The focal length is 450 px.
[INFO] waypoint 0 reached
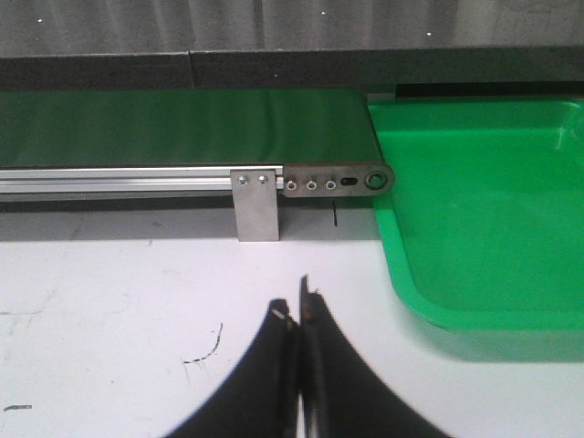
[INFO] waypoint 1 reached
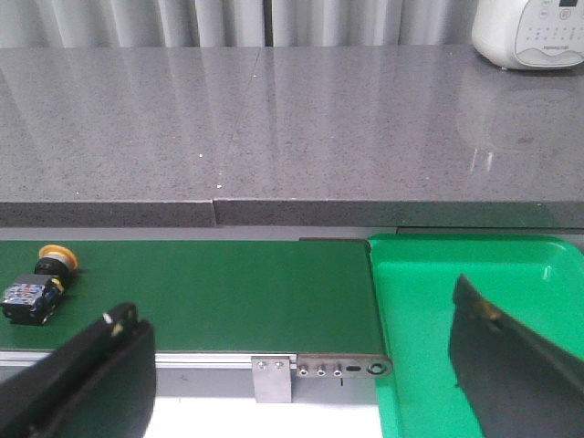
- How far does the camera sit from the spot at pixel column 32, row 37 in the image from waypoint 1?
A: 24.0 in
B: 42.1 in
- B
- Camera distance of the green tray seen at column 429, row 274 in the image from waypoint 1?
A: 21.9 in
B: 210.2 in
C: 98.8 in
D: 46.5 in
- A
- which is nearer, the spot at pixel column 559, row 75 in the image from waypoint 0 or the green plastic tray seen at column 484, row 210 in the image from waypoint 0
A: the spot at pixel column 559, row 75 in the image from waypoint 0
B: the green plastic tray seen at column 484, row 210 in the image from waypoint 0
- B
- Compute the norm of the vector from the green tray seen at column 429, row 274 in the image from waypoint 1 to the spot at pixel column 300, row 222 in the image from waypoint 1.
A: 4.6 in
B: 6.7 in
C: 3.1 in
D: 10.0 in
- B
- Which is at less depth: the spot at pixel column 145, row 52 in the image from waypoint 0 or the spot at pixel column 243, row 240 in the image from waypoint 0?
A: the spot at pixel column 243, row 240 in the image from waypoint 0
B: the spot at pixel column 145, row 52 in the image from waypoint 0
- A
